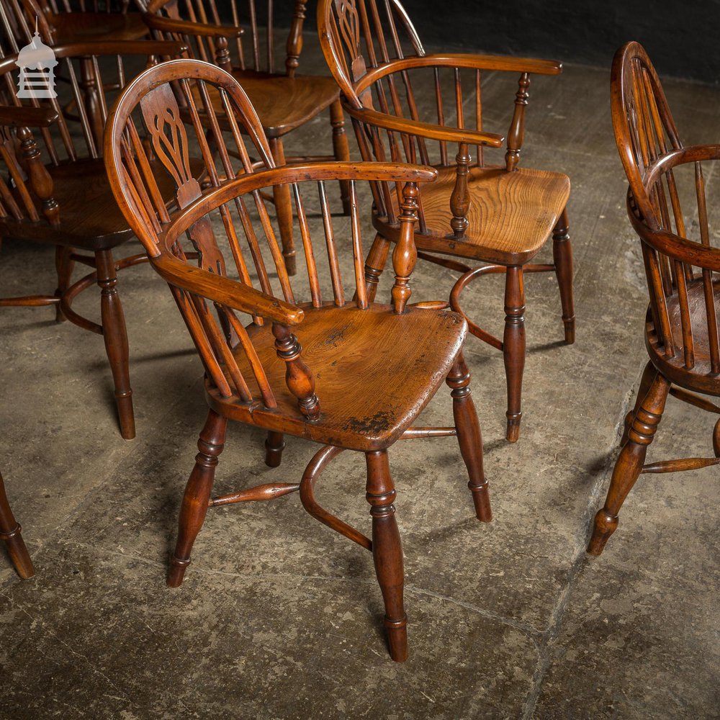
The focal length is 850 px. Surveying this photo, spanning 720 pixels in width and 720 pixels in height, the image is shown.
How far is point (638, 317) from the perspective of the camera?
2.88 meters

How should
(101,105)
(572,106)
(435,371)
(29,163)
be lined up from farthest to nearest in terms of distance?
1. (572,106)
2. (101,105)
3. (29,163)
4. (435,371)

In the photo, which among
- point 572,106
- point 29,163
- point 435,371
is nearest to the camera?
point 435,371

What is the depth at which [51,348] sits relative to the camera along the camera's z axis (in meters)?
2.75

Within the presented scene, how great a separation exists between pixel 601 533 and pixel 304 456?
795mm

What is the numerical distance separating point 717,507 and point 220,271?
1.35m

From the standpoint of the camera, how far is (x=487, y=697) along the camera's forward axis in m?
1.69

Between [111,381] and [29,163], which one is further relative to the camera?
[111,381]

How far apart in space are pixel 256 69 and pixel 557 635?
241cm

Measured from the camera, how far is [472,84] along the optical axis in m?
4.95

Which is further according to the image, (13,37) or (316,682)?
(13,37)

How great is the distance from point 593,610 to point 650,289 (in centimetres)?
71

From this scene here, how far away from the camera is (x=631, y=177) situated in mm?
1660

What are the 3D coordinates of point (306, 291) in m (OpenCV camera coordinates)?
(-0.19, -0.24, 3.04)

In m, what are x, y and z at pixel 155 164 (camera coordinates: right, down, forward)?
(-0.61, -0.59, 2.56)

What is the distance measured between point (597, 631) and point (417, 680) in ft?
1.34

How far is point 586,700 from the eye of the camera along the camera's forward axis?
1.68 m

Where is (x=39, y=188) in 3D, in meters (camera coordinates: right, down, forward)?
(-0.80, -0.43, 2.11)

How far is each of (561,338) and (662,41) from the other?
317 centimetres

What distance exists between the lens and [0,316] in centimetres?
292

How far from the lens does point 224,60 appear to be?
9.16 feet

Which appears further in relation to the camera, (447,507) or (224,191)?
(447,507)

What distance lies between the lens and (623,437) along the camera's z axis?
7.23ft
